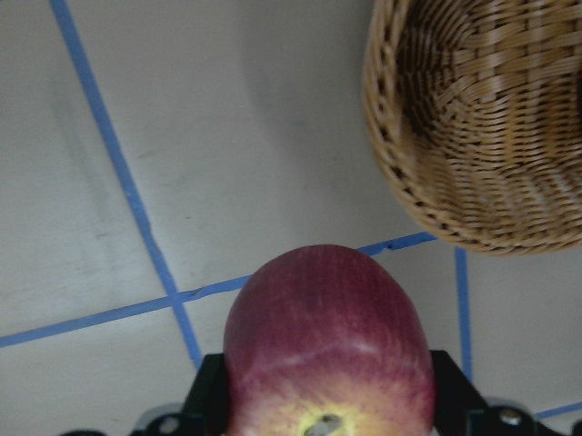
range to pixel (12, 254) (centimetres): 31.7
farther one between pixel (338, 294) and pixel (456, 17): pixel (456, 17)
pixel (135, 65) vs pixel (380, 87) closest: pixel (380, 87)
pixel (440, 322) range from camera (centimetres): 37.6
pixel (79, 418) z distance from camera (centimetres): 38.4
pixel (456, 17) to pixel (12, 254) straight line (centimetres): 35.7
